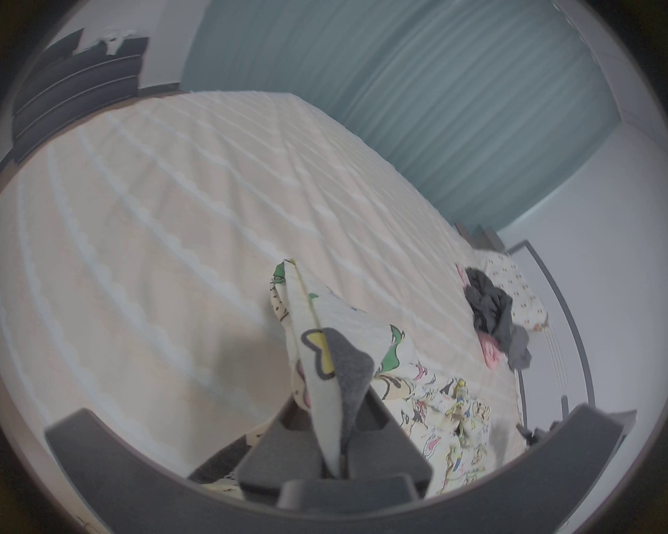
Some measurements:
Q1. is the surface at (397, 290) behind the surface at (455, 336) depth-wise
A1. No.

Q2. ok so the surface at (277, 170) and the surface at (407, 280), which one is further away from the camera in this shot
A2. The surface at (407, 280).

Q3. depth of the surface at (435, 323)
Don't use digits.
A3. Three hundred fifty-eight millimetres.

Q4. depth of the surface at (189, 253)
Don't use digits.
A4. One hundred fifty-eight millimetres.

